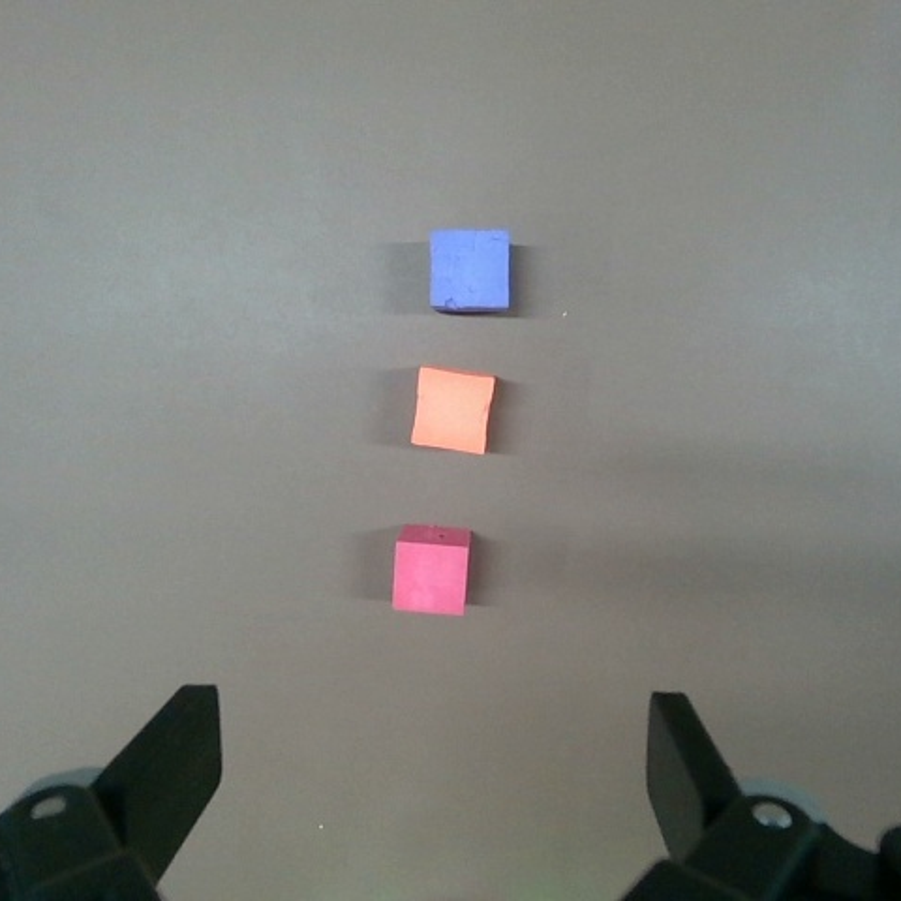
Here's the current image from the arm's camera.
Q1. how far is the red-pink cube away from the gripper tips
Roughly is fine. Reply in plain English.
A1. About 17 inches straight-line.

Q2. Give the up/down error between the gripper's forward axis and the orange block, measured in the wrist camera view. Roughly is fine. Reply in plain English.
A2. About 3 inches up.

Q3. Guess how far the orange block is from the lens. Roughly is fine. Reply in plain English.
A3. Around 23 inches.

